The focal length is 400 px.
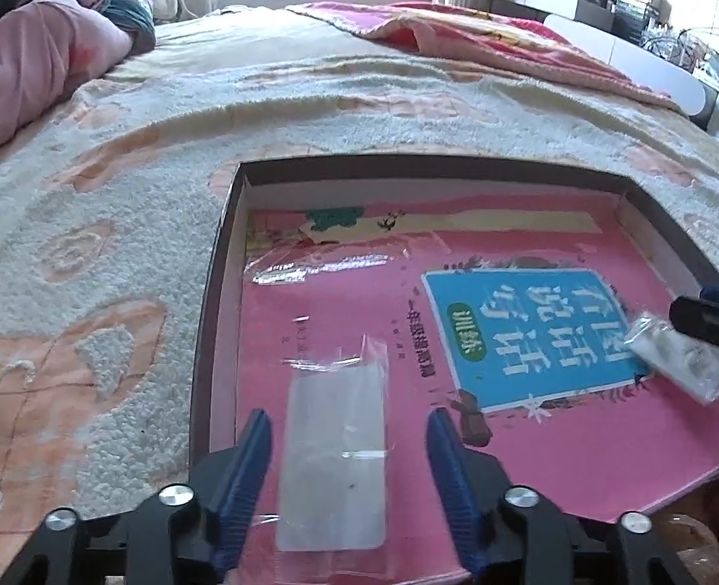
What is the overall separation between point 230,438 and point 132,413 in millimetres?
56

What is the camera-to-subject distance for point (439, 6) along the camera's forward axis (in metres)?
1.265

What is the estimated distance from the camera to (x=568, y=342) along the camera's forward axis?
0.187m

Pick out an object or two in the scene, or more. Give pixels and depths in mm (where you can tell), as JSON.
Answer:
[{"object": "flat clear plastic sleeve", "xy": [334, 468]}, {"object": "pink book cover", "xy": [577, 468], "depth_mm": 140}]

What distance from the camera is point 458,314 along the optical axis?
0.195 metres

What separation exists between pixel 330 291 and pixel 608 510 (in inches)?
6.62

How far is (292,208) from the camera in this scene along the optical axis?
0.829 ft

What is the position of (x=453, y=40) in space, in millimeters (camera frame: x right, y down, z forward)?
(160, -426, 569)

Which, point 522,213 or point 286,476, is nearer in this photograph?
point 286,476

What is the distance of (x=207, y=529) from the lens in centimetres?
6.6

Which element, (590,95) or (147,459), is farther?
(590,95)

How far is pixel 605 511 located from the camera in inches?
4.96

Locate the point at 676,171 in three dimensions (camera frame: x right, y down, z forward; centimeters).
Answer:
(40.1, -16.2, 37.6)

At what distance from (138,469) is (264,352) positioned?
0.077 m

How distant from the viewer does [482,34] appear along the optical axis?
2.667 ft

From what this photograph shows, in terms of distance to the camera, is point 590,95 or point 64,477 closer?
point 64,477

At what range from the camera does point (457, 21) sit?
1016 mm

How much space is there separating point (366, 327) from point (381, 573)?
11.0 cm
